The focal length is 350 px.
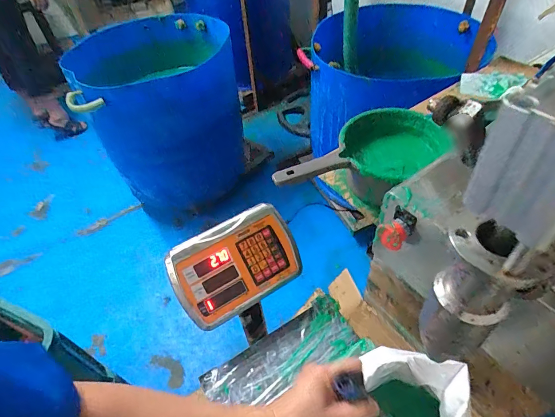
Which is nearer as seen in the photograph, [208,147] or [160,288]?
[160,288]

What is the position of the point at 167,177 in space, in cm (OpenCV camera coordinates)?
(-49.6, -13.9, 159.3)

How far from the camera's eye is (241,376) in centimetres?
67.4

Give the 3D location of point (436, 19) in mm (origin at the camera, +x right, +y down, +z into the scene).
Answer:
(583, -690, 1298)

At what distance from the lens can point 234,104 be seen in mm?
1499

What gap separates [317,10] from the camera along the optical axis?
1.36 metres

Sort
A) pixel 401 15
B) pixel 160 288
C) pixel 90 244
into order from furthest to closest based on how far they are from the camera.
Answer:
pixel 90 244, pixel 160 288, pixel 401 15

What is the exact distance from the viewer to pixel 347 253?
4.505 ft

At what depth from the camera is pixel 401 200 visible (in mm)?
460

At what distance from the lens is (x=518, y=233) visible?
15.6cm

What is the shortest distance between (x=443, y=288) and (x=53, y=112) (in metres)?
2.25

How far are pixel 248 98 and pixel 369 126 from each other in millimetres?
1565

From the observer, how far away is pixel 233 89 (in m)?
1.44

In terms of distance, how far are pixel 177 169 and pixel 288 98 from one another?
38.38 inches

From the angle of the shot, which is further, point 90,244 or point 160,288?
point 90,244

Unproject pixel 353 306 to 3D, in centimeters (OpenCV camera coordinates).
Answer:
(23.9, 30.7, 111.2)

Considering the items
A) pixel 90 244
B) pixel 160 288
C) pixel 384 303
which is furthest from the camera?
pixel 90 244

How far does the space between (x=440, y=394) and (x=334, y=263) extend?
90.7cm

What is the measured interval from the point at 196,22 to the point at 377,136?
3.777 feet

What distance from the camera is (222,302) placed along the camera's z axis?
66.9cm

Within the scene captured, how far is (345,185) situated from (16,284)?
60.86 inches

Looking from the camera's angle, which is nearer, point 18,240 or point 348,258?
point 348,258

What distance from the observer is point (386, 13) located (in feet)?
4.08
